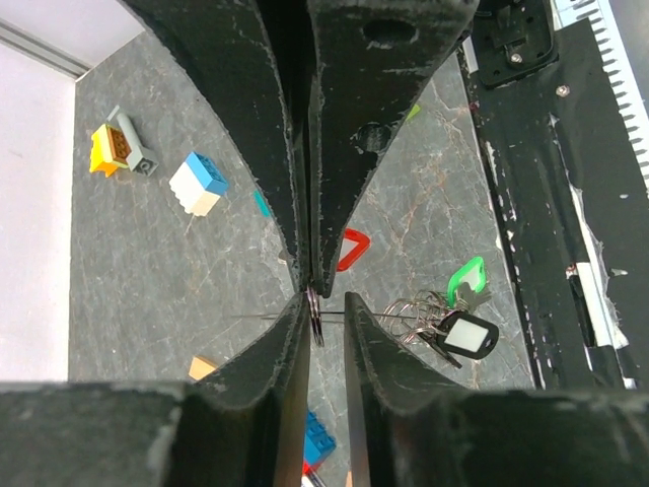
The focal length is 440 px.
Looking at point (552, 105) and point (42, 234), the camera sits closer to point (552, 105).
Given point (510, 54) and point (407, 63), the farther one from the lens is point (510, 54).
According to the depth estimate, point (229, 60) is 75 mm from the camera.
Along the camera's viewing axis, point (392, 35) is 64 mm out.
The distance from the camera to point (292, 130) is 95 mm.
